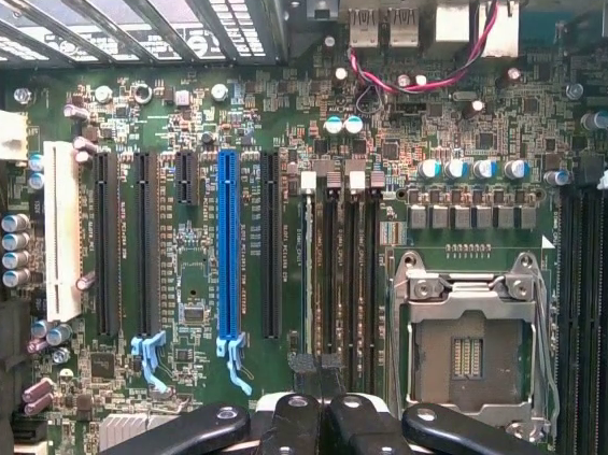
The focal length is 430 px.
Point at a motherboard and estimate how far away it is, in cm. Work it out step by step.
Location: (245, 223)
Edges: (26, 247), (560, 243)
Size in the image = √((560 − 26)² + (247 − 243)²) = 534 px
True size ≈ 26.9 cm
Distance from the camera = focal length × true size ÷ size in the image = 430 × 26.9 ÷ 534 = 21.7 cm
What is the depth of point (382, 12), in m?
0.19
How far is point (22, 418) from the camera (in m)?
0.22
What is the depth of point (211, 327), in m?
0.21
